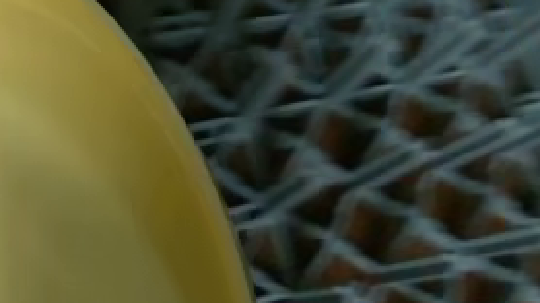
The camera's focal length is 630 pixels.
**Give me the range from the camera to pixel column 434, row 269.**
about 364 mm

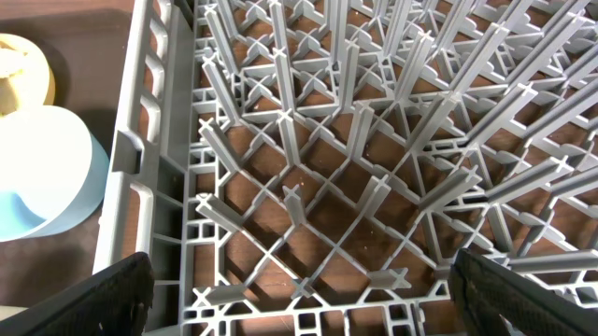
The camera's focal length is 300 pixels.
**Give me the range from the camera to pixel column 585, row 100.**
about 208 mm

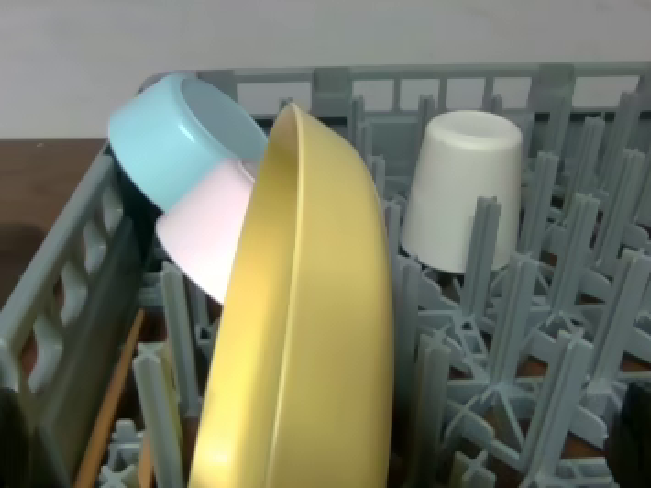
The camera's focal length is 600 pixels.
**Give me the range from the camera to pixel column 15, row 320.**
about 224 mm

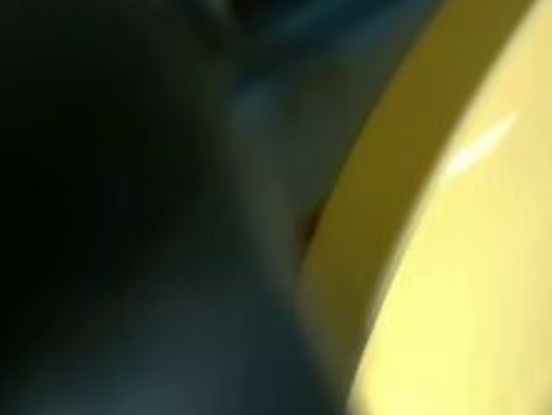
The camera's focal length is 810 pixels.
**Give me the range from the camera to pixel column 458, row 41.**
about 96 mm

